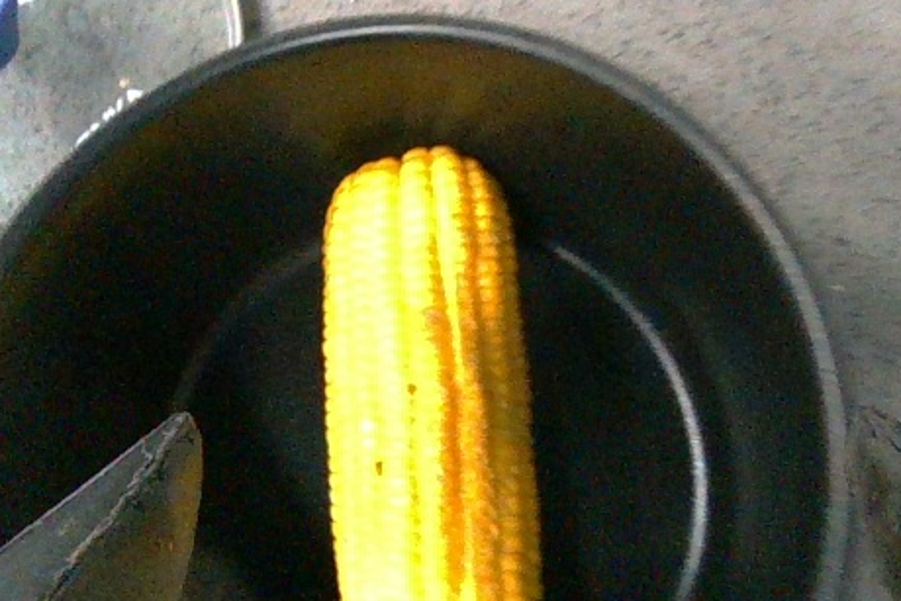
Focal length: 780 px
**Question:** you're the gripper. is the corn seen at x=427, y=390 less than 5 centimeters from your fingertips?
A: No
B: Yes
**Answer:** A

